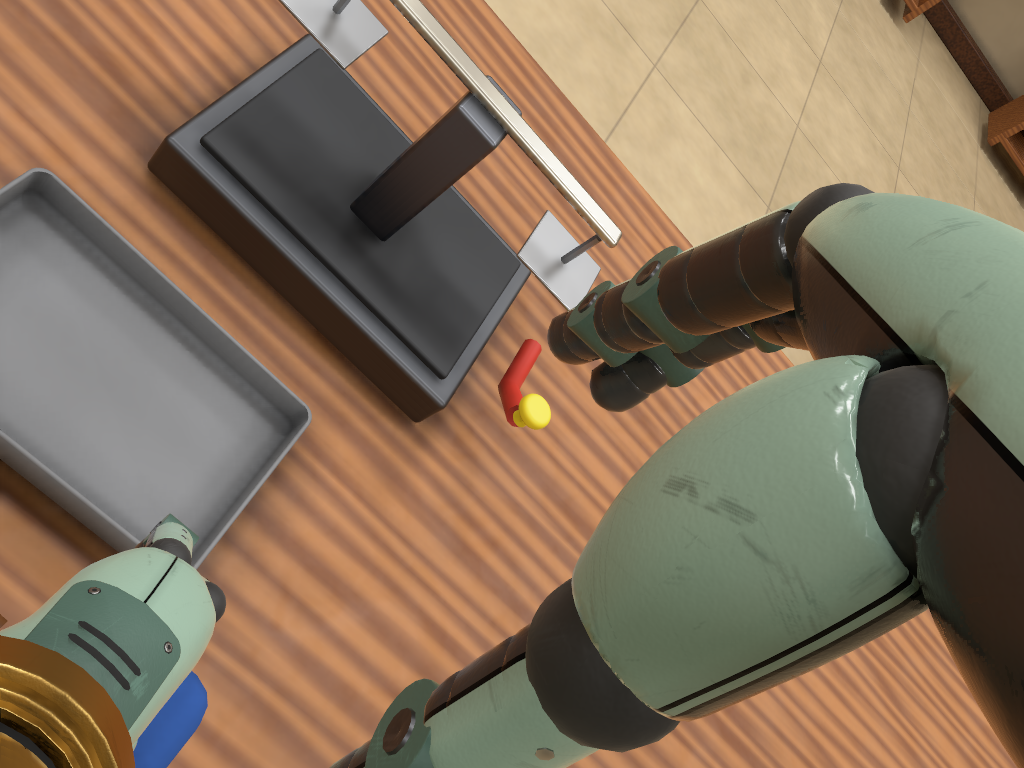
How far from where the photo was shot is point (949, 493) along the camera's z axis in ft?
0.22

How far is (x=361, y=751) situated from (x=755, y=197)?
9.846 feet

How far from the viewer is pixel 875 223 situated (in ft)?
0.32

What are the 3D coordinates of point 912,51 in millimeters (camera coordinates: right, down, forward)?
(2111, -1753, 4707)

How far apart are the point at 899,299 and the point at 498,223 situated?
0.75 m

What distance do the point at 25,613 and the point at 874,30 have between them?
4.81 meters

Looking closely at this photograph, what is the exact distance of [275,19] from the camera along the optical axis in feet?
2.38

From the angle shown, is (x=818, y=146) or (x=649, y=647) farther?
(x=818, y=146)

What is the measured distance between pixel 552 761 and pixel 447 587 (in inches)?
21.83

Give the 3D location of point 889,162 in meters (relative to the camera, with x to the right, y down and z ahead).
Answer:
(1.640, -0.962, 3.878)

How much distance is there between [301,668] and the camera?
549 millimetres

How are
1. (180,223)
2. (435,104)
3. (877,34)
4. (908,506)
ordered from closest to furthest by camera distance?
(908,506), (180,223), (435,104), (877,34)

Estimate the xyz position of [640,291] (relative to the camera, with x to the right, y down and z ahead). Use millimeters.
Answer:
(21, -15, 149)

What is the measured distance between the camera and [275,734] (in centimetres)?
52.5

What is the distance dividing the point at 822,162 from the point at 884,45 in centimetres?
148.3

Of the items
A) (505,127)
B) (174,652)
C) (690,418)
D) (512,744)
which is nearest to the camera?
(512,744)

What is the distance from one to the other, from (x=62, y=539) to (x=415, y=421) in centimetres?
25.7

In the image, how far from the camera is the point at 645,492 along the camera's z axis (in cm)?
8.6

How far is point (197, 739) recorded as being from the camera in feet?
1.63

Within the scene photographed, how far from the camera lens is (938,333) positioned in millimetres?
77

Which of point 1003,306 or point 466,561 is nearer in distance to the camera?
point 1003,306

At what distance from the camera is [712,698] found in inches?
3.35

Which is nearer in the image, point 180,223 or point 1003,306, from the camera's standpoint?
point 1003,306
